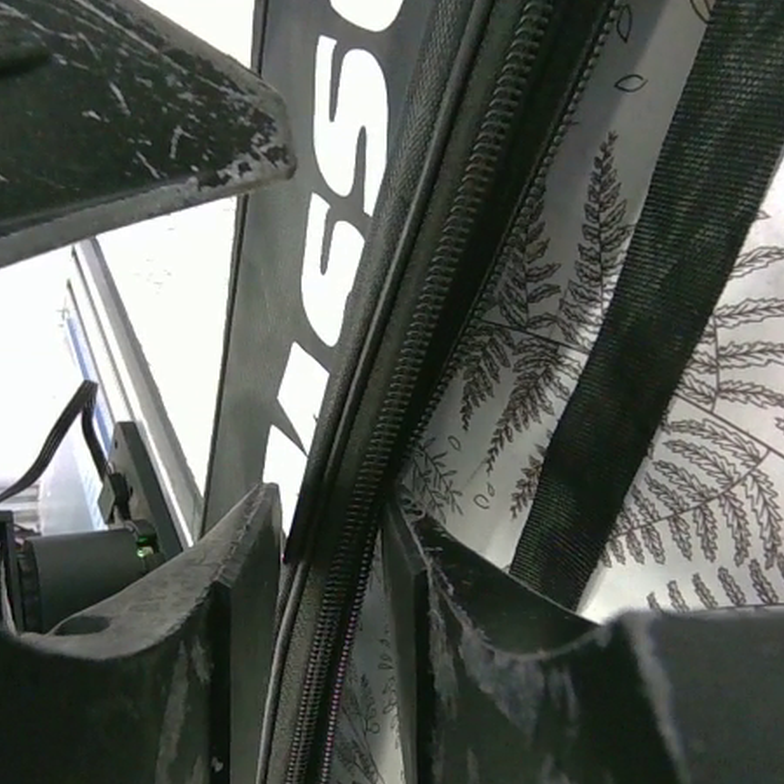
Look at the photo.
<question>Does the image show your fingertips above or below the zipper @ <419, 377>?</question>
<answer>below</answer>
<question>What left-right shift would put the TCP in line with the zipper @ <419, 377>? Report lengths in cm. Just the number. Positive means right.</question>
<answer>+1.8</answer>
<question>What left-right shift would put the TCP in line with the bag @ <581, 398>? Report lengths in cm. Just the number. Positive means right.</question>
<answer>+5.3</answer>
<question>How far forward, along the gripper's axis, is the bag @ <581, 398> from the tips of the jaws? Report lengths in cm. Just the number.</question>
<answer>1.3</answer>
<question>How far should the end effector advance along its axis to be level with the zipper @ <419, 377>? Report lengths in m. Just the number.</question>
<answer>0.009</answer>
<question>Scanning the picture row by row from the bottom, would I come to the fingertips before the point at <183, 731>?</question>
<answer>no</answer>
